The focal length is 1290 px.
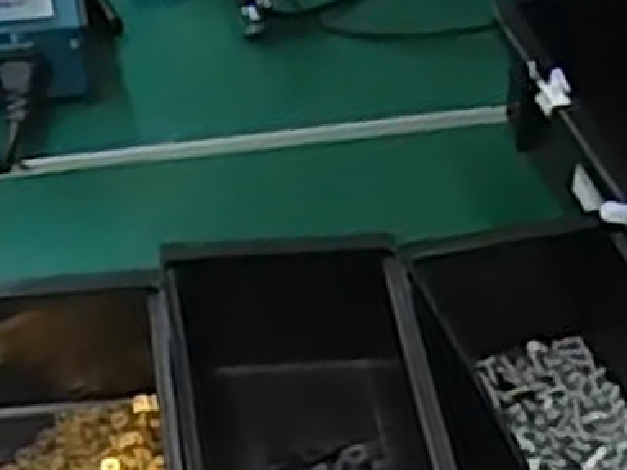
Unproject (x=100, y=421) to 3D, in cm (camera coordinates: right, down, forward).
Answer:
(-9.7, 8.5, 58.4)

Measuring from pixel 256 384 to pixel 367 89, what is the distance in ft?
0.810

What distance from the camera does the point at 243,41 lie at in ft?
2.711

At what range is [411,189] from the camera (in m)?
0.719

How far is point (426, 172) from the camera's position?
72.6cm

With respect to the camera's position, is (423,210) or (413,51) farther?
(413,51)

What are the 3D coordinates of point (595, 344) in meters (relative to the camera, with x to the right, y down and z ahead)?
(0.132, 0.051, 0.638)

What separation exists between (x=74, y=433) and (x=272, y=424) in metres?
0.090

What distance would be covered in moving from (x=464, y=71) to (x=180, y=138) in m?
0.179

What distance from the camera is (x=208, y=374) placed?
1.984 ft

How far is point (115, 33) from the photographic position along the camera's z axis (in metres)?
0.811

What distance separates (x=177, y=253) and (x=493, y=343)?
0.594 ft

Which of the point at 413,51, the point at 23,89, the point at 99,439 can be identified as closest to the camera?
the point at 99,439

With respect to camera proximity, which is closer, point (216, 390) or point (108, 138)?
point (216, 390)

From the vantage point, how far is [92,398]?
597 mm

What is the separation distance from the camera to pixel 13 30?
0.712 m

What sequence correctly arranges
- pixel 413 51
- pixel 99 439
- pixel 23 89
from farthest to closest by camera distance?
pixel 413 51
pixel 23 89
pixel 99 439

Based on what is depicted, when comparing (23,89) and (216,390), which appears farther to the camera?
(23,89)

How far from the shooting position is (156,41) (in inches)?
32.24

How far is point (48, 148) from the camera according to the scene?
72.0 centimetres

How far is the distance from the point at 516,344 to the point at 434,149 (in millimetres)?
132

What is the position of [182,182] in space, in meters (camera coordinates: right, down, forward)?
(-0.072, -0.029, 0.713)

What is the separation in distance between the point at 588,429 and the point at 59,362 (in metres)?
0.239
